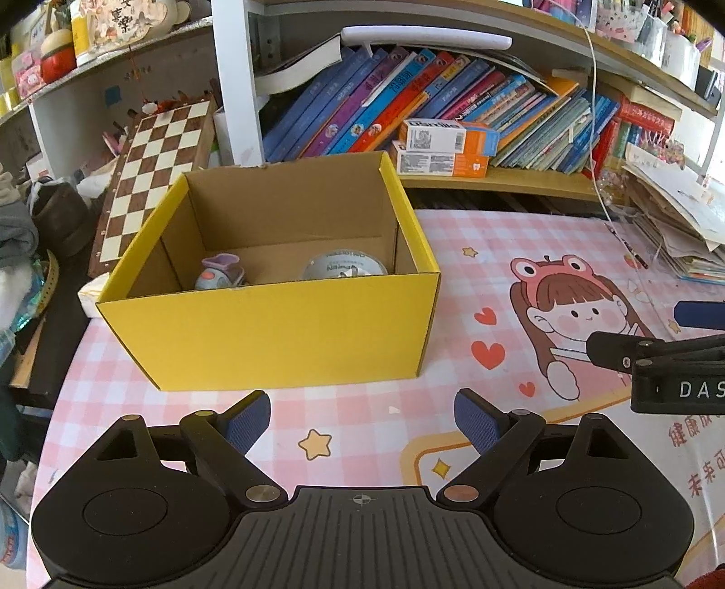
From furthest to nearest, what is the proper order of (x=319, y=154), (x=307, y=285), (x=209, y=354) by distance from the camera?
(x=319, y=154)
(x=209, y=354)
(x=307, y=285)

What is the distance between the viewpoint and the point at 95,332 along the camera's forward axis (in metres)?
0.31

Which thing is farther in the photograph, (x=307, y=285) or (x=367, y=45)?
(x=367, y=45)

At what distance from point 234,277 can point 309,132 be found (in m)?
0.28

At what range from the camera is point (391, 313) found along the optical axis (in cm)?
22.2

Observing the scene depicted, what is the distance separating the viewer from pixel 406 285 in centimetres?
20.4

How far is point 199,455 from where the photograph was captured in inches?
2.86

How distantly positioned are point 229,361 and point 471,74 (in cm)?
51.3

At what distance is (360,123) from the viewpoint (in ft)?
1.50

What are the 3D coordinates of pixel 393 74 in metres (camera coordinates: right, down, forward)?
(0.043, -0.348, 0.403)

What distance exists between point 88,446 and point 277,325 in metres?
0.23

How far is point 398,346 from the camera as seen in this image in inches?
9.83

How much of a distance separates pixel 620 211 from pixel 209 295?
66.0 centimetres

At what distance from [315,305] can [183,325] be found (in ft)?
0.31

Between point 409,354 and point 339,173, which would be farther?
point 339,173

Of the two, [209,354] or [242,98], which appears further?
[242,98]

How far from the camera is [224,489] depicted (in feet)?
0.20

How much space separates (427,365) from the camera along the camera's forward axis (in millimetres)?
297

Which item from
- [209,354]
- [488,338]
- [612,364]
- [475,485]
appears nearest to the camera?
[475,485]

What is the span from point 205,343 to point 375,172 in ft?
0.84

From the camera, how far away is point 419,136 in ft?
1.40

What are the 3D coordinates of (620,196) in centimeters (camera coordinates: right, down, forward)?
(50.7, -23.1, 49.6)

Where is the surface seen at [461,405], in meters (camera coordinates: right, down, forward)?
(0.038, 0.036, 0.125)
